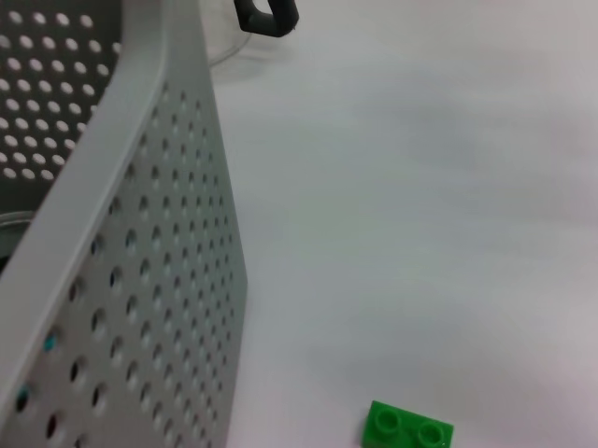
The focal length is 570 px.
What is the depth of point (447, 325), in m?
0.247
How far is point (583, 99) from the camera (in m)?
0.344
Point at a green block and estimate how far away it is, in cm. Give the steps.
Position in the image: (408, 428)
Opposite edges: (363, 424), (450, 424)
Apparent size = 450 − 363 = 87 px
True size ≈ 3.2 cm
Depth = focal length × true size ÷ apparent size = 570 × 3.2 ÷ 87 = 21.0 cm
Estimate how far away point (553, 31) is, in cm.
39.7
